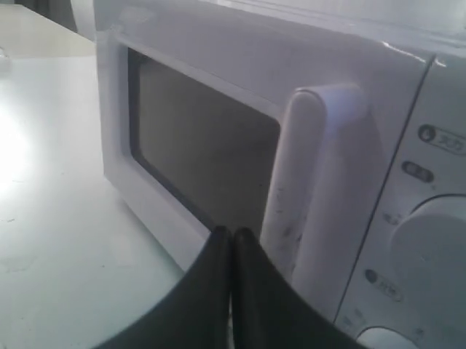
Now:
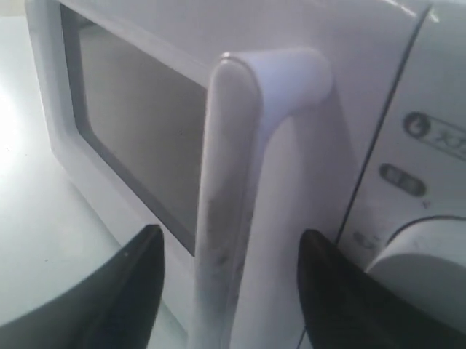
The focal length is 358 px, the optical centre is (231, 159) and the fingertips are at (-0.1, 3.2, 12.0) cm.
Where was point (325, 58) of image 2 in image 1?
[362, 90]
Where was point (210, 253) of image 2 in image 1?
[277, 228]
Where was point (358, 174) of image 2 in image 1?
[387, 169]
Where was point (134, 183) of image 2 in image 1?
[182, 198]
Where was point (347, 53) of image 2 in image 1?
[378, 86]
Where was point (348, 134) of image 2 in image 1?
[379, 142]
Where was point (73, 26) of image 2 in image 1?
[136, 63]
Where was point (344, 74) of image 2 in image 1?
[376, 100]
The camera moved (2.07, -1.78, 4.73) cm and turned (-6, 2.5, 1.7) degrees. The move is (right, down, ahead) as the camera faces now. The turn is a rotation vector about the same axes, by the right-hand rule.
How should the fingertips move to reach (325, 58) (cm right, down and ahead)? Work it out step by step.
Same point in image 1: (362, 90)
Lens distortion: small
Without the rotation = (362, 90) rotated by (6, -2.5, -1.7) degrees = (345, 48)
Disparity in x = 345 − 325 = 20 px
Pixels from centre = 345 − 231 = 114 px
Depth = (focal length × move right − pixels from centre × move ahead) ÷ disparity = (358 × 2.07 − 114 × 4.73) ÷ 20 = (741.06 − 539.22) ÷ 20 = 201.84 ÷ 20 = 10.1 cm
Right of the camera = (x − centre x) × depth ÷ focal length = (325 − 231) × 10.1 ÷ 358 = 2.7 cm
Down from the camera = (y − centre y) × depth ÷ focal length = (58 − 159) × 10.1 ÷ 358 = -2.8 cm
From the fingertips = (right, down, depth) − fingertips = (2.7, -2.8, 10.1) − (-0.1, 3.2, 12.0) = (2.8, -6.0, -1.9) cm
Between the fingers? no
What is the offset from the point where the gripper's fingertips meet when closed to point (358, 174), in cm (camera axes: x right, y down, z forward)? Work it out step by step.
Same point in image 1: (387, 169)
Lens distortion: small
Without the rotation = (387, 169) rotated by (6, -2.5, -1.7) degrees = (369, 127)
Disparity in y = 127 − 174 = -47 px
Pixels from centre = 127 − 159 = -32 px
Depth = (focal length × move down − pixels from centre × move ahead) ÷ disparity = (358 × (-1.78) − (-32) × 4.73) ÷ (-47) = (-637.24 − (-151.36)) ÷ (-47) = -485.88 ÷ (-47) = 10.3 cm
Right of the camera = (x − centre x) × depth ÷ focal length = (358 − 231) × 10.3 ÷ 358 = 3.7 cm
Down from the camera = (y − centre y) × depth ÷ focal length = (174 − 159) × 10.3 ÷ 358 = 0.4 cm
From the fingertips = (right, down, depth) − fingertips = (3.7, 0.4, 10.3) − (-0.1, 3.2, 12.0) = (3.8, -2.8, -1.7) cm
Between the fingers? no
